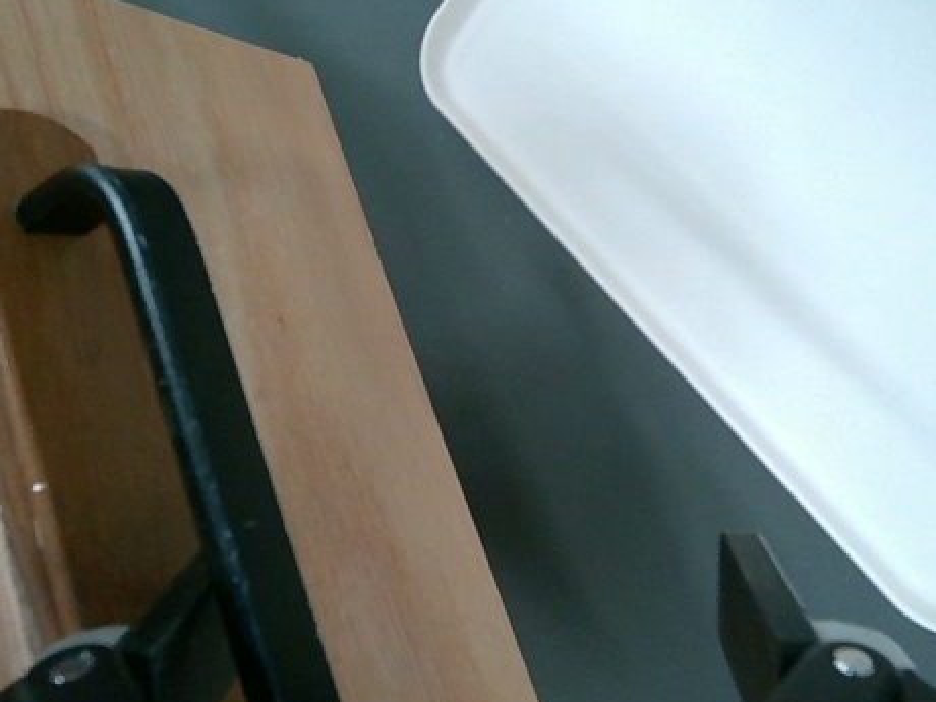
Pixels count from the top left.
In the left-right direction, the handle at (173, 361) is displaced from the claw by 4.8 centimeters to the left.
